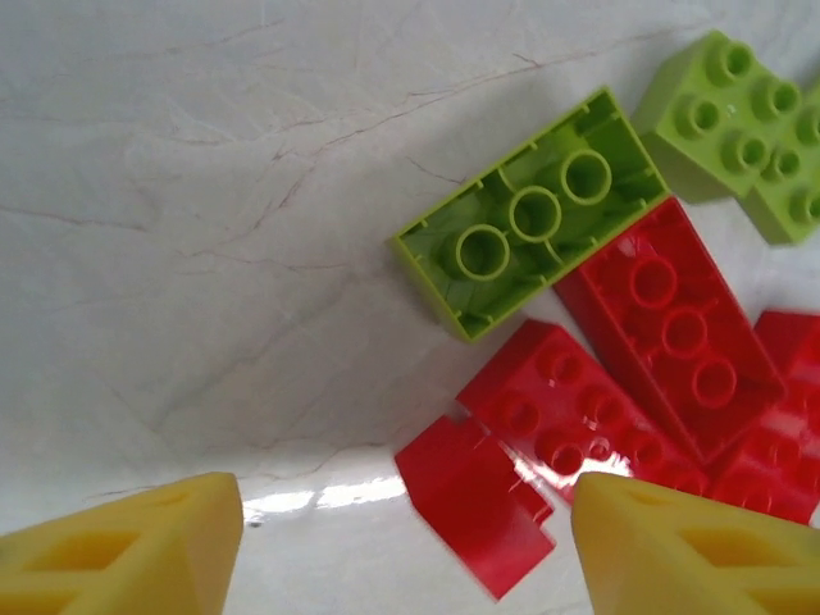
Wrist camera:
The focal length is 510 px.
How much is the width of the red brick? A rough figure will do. The red brick has a width of 24 millimeters.
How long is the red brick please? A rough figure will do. Lengthwise, the red brick comes in at around 42 millimeters.
